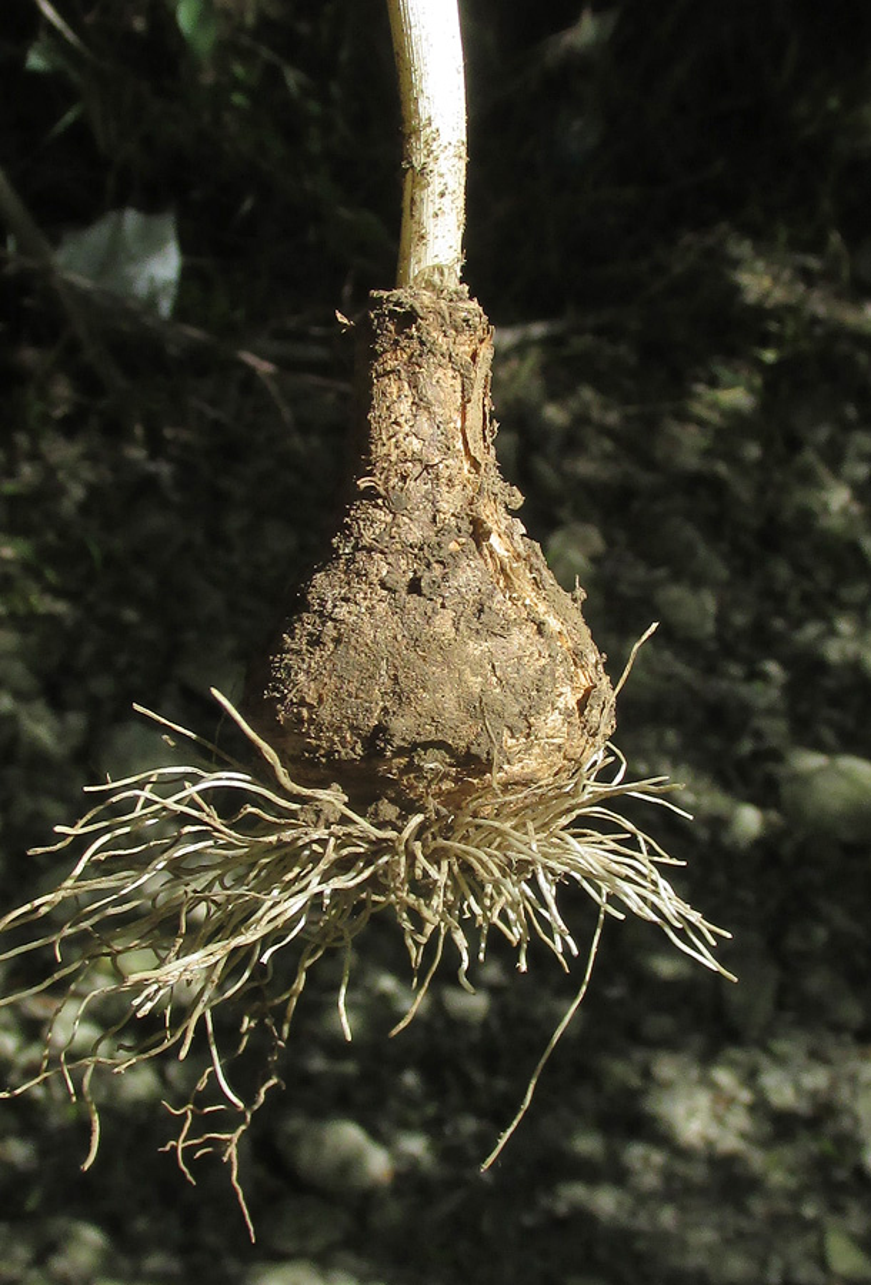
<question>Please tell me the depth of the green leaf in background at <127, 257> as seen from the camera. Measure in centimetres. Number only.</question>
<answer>56.8</answer>
